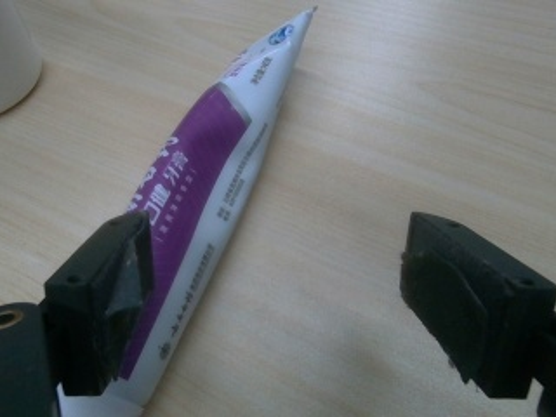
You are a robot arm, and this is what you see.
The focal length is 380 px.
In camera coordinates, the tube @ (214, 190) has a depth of 132 mm.
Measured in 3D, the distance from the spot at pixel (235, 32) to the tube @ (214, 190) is 131 mm.
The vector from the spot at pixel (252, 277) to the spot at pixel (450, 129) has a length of 115 mm.
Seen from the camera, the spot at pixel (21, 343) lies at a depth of 52 mm.
